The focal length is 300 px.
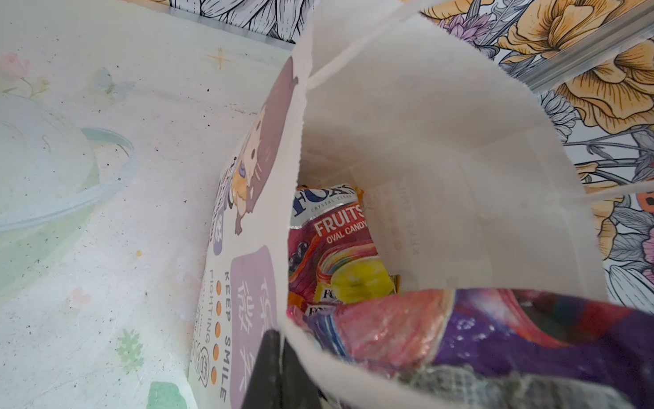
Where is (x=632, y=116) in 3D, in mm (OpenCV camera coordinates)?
(501, -140, 574)

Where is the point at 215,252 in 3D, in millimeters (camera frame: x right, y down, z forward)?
(-79, 31, 204)

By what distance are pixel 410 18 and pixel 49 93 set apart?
1.194 feet

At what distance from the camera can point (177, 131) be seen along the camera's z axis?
0.34 m

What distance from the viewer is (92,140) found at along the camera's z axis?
0.29m

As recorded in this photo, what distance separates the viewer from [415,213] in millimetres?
275

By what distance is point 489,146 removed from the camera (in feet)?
0.71

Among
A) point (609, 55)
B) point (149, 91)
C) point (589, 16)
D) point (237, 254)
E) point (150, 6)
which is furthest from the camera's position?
point (609, 55)

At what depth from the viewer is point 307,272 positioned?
23.8 cm

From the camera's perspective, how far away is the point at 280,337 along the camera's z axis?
0.295 feet

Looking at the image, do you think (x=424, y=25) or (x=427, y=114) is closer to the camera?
(x=424, y=25)

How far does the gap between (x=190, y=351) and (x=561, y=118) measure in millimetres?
754

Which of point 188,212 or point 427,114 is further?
point 188,212

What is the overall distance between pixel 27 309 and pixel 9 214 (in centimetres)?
8.4

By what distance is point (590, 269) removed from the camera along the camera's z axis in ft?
0.68

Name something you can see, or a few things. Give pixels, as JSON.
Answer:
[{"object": "pink-red packet", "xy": [331, 253]}]

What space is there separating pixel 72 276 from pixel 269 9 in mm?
413

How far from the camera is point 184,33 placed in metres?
0.38
